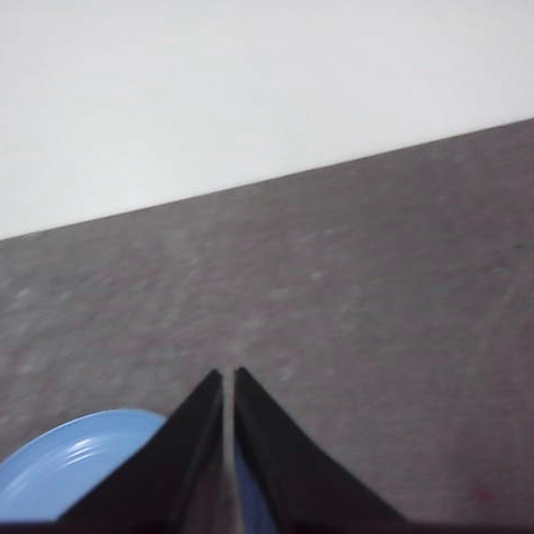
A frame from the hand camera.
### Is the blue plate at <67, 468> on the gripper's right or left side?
left

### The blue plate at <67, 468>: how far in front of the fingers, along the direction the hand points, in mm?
207

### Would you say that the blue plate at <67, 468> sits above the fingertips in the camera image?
no

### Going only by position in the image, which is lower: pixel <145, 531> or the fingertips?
pixel <145, 531>

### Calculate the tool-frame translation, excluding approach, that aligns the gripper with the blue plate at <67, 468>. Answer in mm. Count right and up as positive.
[-125, -220]

